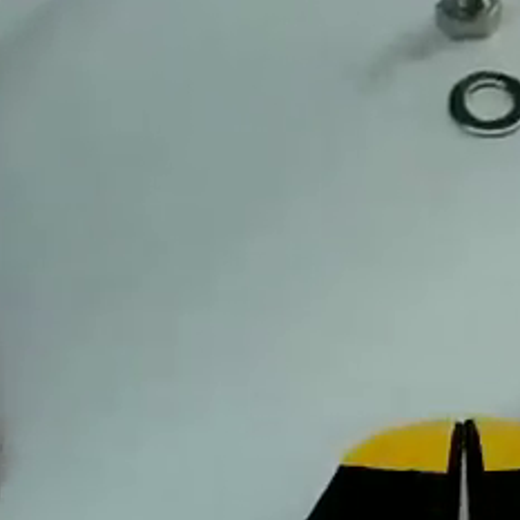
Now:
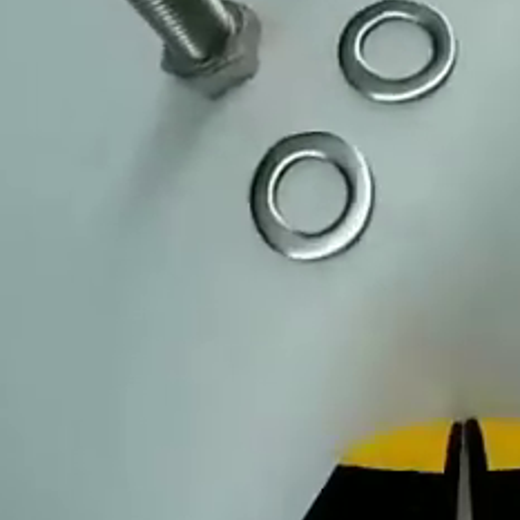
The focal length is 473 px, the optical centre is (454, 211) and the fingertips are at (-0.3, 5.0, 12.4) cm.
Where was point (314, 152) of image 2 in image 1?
[502, 84]
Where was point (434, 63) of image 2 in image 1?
out of view
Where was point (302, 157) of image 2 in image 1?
[494, 84]
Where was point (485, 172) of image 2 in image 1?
out of view
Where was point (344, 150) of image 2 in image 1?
out of view
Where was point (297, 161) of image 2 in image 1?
[490, 85]
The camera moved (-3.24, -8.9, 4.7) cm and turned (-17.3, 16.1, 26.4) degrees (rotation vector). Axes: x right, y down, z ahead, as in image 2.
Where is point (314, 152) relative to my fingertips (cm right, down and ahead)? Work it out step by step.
In image 1: (502, 84)
Lens distortion: small
Corrected for the turn = (502, 84) rotated by (17.3, -16.1, -26.4) degrees = (259, -68)
Parallax in y = -68 - 152 = -220 px
Pixels from centre = -68 - 211 = -279 px
Depth = (focal length × move down - pixels from centre × move ahead) / parallax = (473 × (-8.9) - (-279) × 4.7) / (-220) = (-4209.7 - (-1311.3)) / (-220) = -2898.4 / (-220) = 13.2 cm
Right of the camera ≈ -4.1 cm
Down from the camera ≈ -1.7 cm
Offset = (right, down, depth) - fingertips = (-4.1, -1.7, 13.2) - (-0.3, 5.0, 12.4) = (-3.8, -6.7, 0.8) cm
If I closed now, would that point be between the fingertips? no
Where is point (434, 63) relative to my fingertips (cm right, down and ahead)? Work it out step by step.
In image 1: out of view, so can't triangulate
Depth ≈ 13.8 cm
Right of the camera ≈ -0.6 cm
Down from the camera ≈ -4.5 cm
Offset = (right, down, depth) - fingertips = (-0.6, -4.5, 13.8) - (-0.3, 5.0, 12.4) = (-0.3, -9.5, 1.4) cm
If I closed now, would that point be between the fingertips? no
